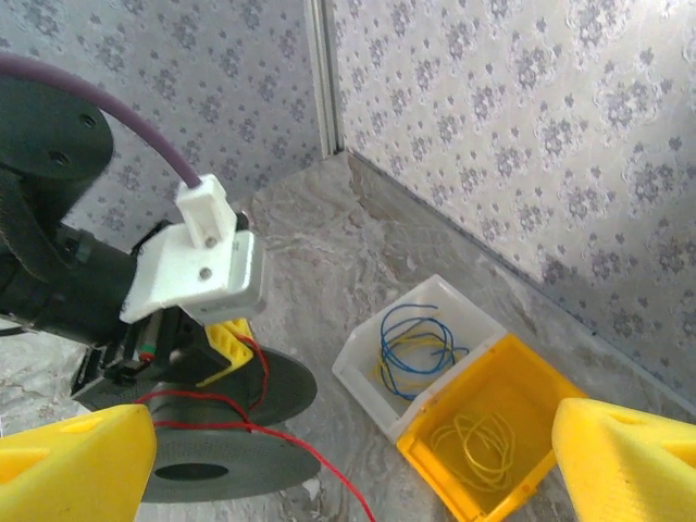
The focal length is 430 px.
Which one is less deep in the scene, the surface at (x=450, y=459) or the surface at (x=86, y=489)? Tell me briefly.
The surface at (x=86, y=489) is the nearer one.
From where this photo was taken, how far away is the surface at (x=382, y=223), in mm? Tell me briefly.
Estimated at 760 mm.
If you measured from the camera, would the surface at (x=185, y=378) or the surface at (x=390, y=504) be closer? Tell me briefly.
The surface at (x=185, y=378) is closest.
Find the distance between the surface at (x=196, y=214) and the camera. I need it in mm. Tell me briefly.
The depth is 213 mm.
Please compute the straight-line distance between the surface at (x=450, y=459) and the surface at (x=185, y=378). I need it in mm. Tell me briefly.
It comes to 335 mm.
Not the pixel distance, the real one: how far is the surface at (x=390, y=504) from the surface at (x=196, y=214), in mm? Tell me briefly.
Roughly 397 mm in a straight line.
